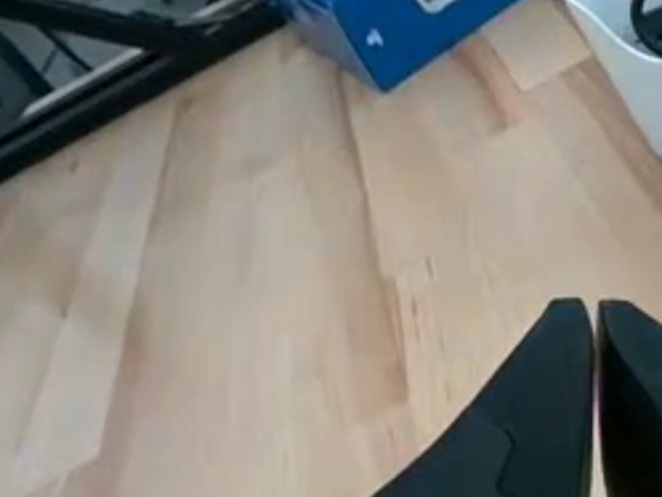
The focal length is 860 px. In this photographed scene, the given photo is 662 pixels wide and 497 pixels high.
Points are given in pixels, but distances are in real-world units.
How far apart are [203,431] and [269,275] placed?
9.1cm

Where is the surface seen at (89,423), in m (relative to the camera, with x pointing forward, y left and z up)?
(0.412, 0.101, -0.076)

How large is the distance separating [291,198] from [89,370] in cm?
12.8

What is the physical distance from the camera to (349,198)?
44.0cm

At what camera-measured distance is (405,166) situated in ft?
1.42

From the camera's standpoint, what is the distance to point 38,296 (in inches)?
21.78

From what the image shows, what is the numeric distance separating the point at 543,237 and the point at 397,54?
21.1 cm

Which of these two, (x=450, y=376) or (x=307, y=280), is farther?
(x=307, y=280)

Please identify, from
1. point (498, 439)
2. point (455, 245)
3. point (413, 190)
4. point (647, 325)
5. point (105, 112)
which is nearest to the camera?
point (498, 439)

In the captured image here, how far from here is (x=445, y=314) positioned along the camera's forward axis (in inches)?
13.02

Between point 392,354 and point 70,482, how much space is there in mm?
146

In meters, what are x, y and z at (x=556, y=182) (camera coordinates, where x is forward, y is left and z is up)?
(0.353, -0.095, 0.028)

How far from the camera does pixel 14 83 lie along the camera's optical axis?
2247 mm

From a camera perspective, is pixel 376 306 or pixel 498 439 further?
pixel 376 306

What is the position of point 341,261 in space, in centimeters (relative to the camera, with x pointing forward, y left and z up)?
(39.9, -0.7, -0.6)

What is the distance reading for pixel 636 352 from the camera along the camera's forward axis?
0.08m

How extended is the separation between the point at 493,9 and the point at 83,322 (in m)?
0.29

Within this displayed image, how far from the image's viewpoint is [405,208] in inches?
15.83

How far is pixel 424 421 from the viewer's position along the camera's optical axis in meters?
0.30

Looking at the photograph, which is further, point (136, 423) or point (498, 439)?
point (136, 423)

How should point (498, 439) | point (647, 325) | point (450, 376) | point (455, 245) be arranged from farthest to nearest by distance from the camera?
point (455, 245)
point (450, 376)
point (647, 325)
point (498, 439)

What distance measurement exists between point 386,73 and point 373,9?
38 millimetres

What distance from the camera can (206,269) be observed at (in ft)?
1.52
